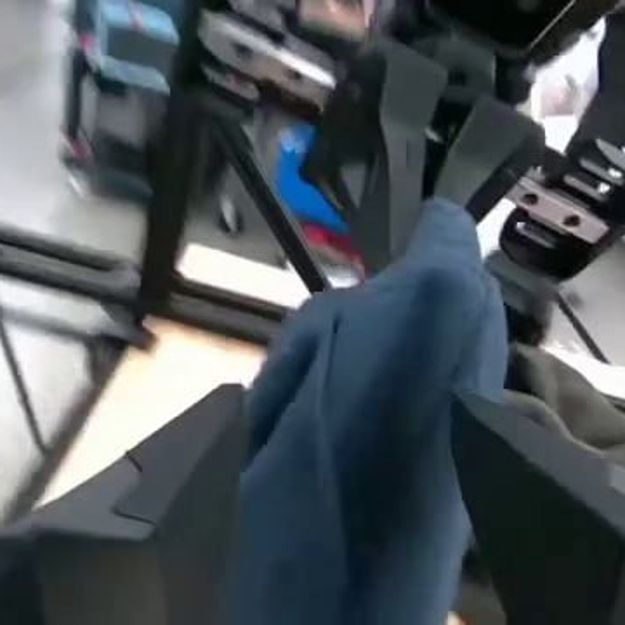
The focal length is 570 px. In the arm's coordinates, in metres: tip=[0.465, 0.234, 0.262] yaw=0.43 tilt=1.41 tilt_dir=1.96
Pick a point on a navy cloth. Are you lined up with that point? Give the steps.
Navy cloth: at (382, 382)
Spot straight below the gripper: (347, 427)
Error right in the picture ≈ 0.005 m
Error up in the picture ≈ 0.006 m
Picture right, in the arm's axes = (cos(yaw), sin(yaw)) = (cos(0.43), sin(0.43)) = (0.909, 0.417)
Picture up, in the arm's axes = (-sin(yaw), cos(yaw)) = (-0.417, 0.909)
Move = error right × picture right + error up × picture up = 0.005 × (0.909, 0.417) + 0.006 × (-0.417, 0.909) = (0.002, 0.008) m
Target = tip + move = (0.465, 0.234) + (0.002, 0.008) = (0.467, 0.242) m
Length of the move = √(0.002² + 0.008²) = 0.008 m
Lined up (within 0.02 m)? 0.008 < 0.02, so yes
